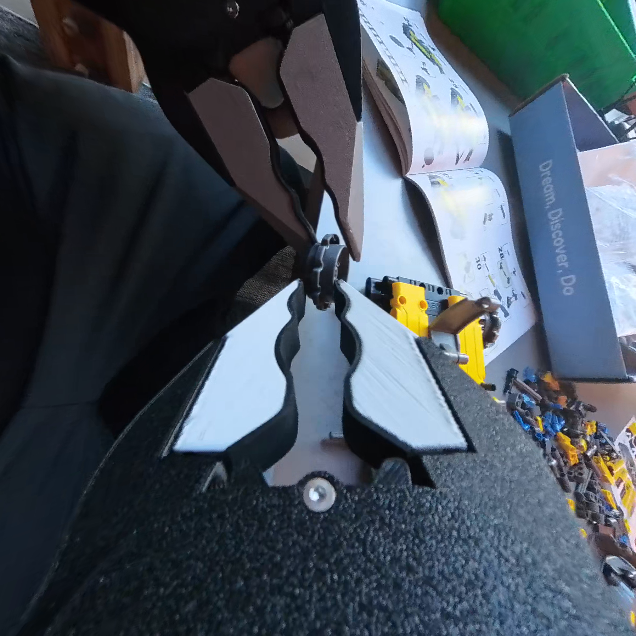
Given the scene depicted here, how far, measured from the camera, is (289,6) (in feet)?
0.376

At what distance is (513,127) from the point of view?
33.6 cm

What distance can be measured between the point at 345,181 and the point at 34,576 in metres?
0.290

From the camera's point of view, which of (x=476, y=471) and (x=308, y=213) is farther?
(x=308, y=213)

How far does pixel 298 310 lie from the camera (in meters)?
0.121

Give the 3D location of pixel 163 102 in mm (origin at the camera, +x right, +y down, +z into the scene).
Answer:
(-69, -97, 127)

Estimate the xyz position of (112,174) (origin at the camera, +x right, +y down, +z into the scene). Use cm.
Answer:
(-15.9, -11.2, 22.1)

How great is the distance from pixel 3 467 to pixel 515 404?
1.219 ft

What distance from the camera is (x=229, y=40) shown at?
0.118 metres

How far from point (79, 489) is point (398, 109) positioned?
0.381m

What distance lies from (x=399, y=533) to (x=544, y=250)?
36.1 centimetres

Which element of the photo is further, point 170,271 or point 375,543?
point 170,271

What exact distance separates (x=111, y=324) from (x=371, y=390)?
0.222m

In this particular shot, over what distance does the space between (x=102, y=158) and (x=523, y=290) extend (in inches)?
16.15

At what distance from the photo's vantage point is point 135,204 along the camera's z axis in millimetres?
226

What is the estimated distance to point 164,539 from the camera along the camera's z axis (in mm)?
47

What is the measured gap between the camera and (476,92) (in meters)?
0.339

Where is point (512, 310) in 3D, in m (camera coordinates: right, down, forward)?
(0.199, -0.008, 0.289)

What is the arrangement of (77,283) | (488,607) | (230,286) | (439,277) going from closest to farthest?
(488,607)
(77,283)
(439,277)
(230,286)

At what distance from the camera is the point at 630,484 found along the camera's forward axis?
0.347 metres

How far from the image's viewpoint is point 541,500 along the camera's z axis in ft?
0.180

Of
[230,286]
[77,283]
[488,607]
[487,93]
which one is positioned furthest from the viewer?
[487,93]
